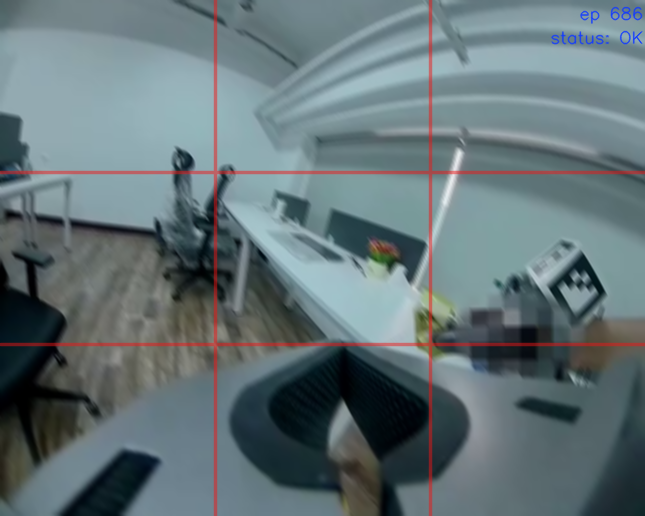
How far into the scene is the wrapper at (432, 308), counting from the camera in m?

In camera coordinates, the wrapper at (432, 308) has a depth of 0.22 m.

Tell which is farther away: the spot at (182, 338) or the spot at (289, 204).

Of the two, the spot at (182, 338) and the spot at (289, 204), the farther is the spot at (289, 204).

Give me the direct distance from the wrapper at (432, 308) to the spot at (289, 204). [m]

distance from the wrapper at (432, 308) to the spot at (289, 204) is roughly 1.90 m

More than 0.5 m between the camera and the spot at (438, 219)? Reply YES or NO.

YES.

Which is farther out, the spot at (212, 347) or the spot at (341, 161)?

Comparing the spot at (212, 347) with the spot at (341, 161), the object at greater depth is the spot at (341, 161).

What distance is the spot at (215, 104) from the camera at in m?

Looking through the camera, the spot at (215, 104) is about 2.06 m away.

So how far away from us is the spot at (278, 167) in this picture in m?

The camera sees the spot at (278, 167) at a depth of 2.68 m.

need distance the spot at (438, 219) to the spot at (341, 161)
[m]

Measured in 3D, the distance from the spot at (438, 219) to the spot at (341, 161) is 1.24 m.

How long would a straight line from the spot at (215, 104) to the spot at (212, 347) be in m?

Straight-line distance, the spot at (215, 104) to the spot at (212, 347): 2.86 m.

